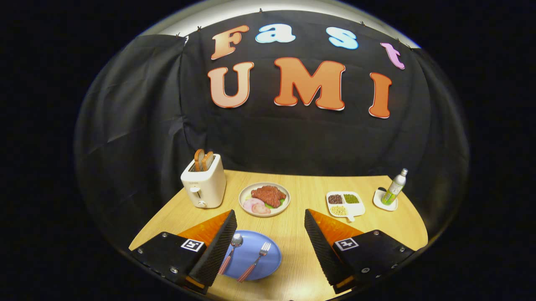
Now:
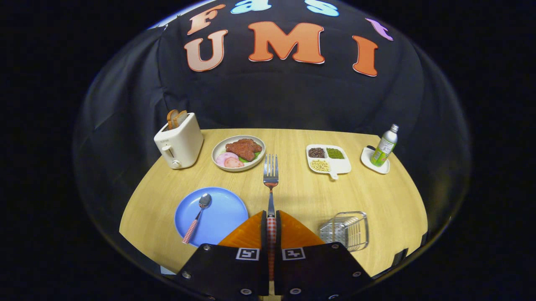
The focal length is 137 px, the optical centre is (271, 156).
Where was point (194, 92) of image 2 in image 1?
[216, 129]
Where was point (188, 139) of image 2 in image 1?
[216, 182]
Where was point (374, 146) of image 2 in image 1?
[384, 187]
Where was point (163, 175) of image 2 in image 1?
[186, 210]
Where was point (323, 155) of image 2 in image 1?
[341, 201]
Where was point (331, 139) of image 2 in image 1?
[347, 185]
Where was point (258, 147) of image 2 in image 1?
[283, 195]
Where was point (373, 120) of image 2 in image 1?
[383, 161]
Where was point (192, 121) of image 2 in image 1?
[219, 164]
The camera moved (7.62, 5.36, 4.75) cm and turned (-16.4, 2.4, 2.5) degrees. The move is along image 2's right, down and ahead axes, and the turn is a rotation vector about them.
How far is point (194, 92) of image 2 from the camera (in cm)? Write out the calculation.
Match in image 1: (216, 129)
Lens distortion: too large to triangulate
Depth ≈ 63.6 cm
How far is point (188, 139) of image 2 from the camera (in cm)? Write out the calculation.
Match in image 1: (216, 182)
Lens distortion: too large to triangulate
Depth ≈ 41.6 cm
